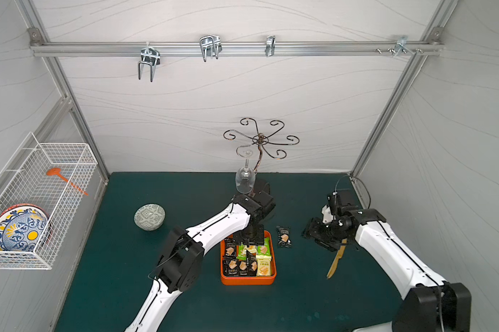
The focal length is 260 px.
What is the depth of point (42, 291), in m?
0.824
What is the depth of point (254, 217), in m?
0.705
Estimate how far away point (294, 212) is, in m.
0.838
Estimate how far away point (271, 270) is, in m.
0.887
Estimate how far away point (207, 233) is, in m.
0.604
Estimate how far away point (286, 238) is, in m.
1.002
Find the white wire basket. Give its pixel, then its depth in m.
(34, 205), 0.612 m
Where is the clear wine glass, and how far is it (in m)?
(244, 180), 0.914 m
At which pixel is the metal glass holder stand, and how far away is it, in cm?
(256, 200), 78.9 cm
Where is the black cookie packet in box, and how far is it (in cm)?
(231, 265), 90.7 cm
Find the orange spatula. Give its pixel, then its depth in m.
(55, 171), 0.792 m
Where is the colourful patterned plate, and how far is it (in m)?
(33, 232), 0.637 m
